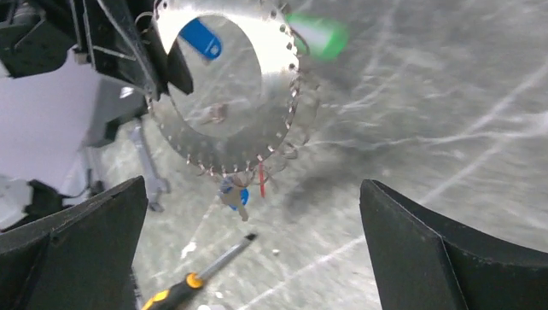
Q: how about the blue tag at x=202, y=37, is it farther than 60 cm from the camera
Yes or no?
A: No
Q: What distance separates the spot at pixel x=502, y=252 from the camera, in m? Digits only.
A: 0.073
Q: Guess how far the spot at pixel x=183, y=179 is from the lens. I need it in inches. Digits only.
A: 19.9
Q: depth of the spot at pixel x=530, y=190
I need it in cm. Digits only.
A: 22.0
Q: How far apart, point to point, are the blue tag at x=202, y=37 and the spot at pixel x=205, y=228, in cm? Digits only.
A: 24.1
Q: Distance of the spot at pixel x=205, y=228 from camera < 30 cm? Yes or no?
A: No
